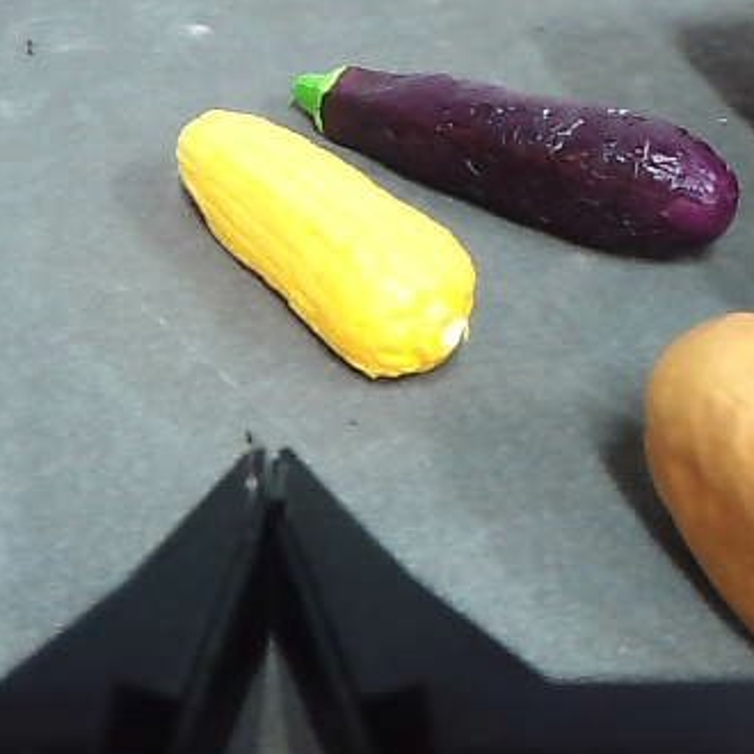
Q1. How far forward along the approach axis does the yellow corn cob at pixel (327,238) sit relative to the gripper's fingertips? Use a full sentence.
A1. Along the gripper's pointing direction, the yellow corn cob at pixel (327,238) lies ahead of the fingertips by 156 mm.

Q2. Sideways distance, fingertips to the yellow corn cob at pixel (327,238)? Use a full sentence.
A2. Laterally, the yellow corn cob at pixel (327,238) lies away from the gripper tips by 16 mm right.

